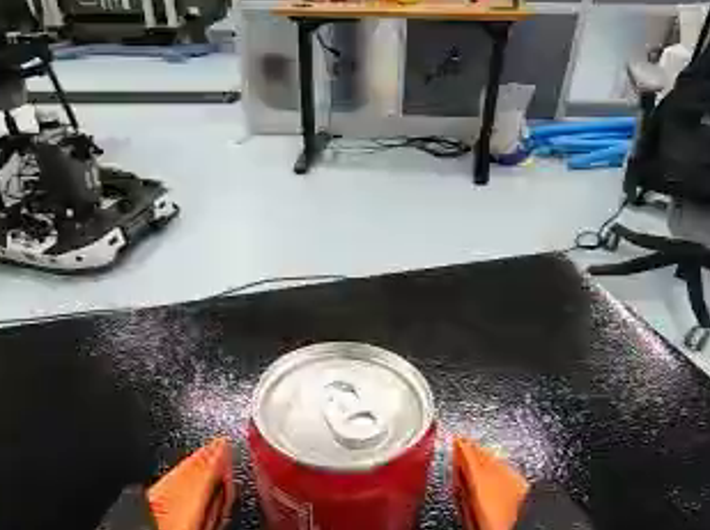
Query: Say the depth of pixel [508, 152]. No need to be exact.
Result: Roughly 114 in.
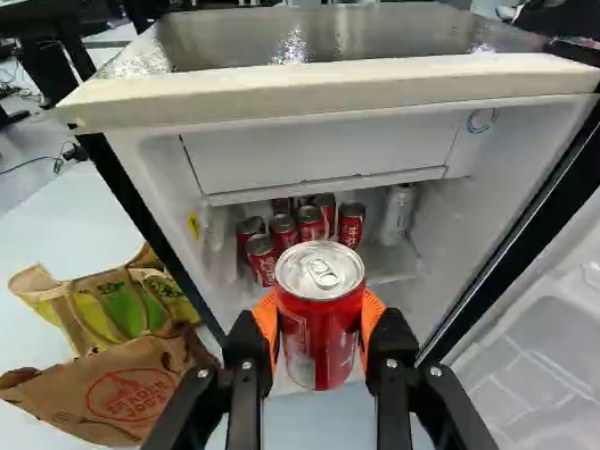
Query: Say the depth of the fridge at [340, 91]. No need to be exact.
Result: Roughly 8 in.
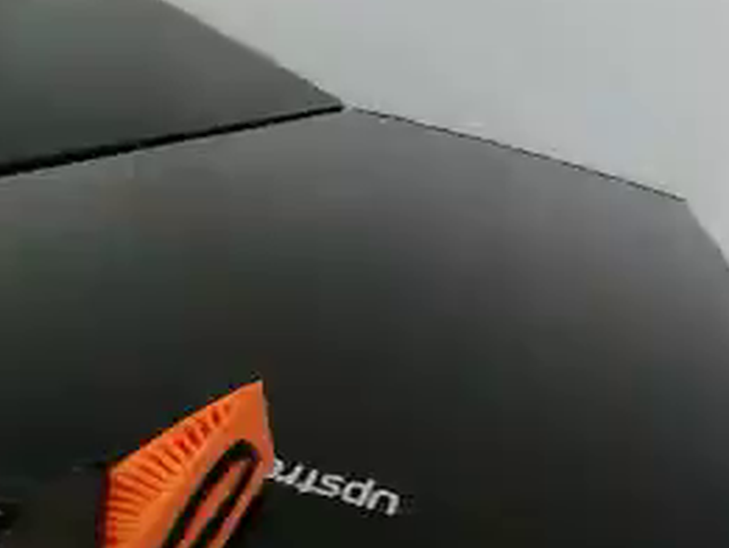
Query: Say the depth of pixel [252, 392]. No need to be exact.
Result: Roughly 7 in.
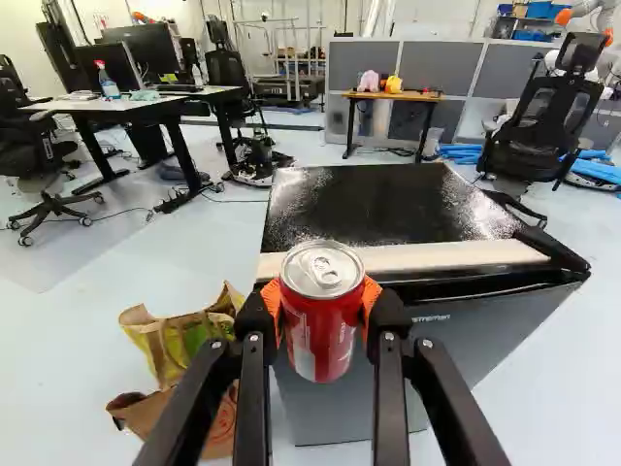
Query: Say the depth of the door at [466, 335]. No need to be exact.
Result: Roughly 15 in.
